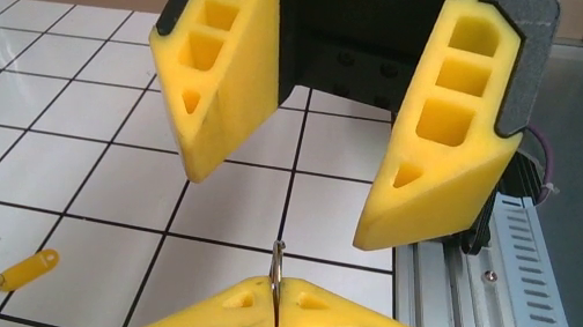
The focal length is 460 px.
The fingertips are 10 inches off the work surface.
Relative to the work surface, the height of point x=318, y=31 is 10 inches.
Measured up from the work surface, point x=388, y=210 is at 10 inches.
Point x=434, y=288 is 0 inches above the work surface.
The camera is 13 inches above the work surface.
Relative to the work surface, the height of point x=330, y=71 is 10 inches.
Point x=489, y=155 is 11 inches above the work surface.
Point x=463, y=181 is 10 inches above the work surface.
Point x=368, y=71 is 10 inches above the work surface.
